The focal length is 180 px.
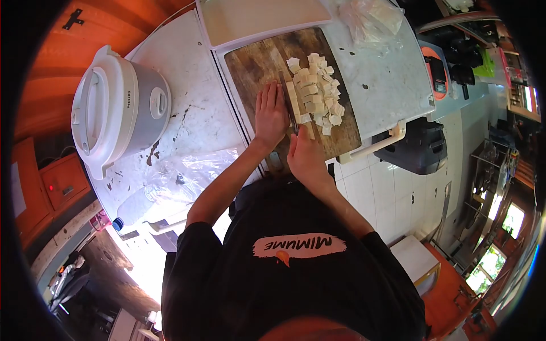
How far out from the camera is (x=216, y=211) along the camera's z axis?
35.2cm

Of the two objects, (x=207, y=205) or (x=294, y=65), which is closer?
(x=207, y=205)

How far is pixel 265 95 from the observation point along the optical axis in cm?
39.1

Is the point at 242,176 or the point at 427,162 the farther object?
the point at 427,162

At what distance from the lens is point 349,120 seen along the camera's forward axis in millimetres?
471

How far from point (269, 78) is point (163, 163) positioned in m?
0.412

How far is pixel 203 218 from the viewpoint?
33.6 centimetres

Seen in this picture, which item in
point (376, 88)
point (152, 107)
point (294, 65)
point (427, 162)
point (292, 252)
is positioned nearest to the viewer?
point (292, 252)

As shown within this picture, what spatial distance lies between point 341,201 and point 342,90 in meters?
0.315

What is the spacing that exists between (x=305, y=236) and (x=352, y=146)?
0.346 meters

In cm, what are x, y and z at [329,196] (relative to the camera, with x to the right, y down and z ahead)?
(9.4, 4.8, 32.2)

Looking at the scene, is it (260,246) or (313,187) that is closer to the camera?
(260,246)

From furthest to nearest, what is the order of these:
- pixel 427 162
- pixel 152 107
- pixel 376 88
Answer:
pixel 427 162
pixel 376 88
pixel 152 107

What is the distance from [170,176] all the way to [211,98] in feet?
0.911

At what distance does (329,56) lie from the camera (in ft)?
1.332

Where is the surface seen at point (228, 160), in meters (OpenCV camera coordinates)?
(-0.148, -0.033, 0.489)

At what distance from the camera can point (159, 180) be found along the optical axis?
0.474m

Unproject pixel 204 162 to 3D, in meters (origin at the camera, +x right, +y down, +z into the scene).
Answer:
(-0.220, -0.026, 0.477)

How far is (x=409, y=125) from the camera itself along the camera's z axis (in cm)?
85.5

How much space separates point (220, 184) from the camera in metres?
0.367

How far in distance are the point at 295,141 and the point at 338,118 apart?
19.2 centimetres

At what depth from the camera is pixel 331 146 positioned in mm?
495

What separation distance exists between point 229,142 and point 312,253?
1.219 ft
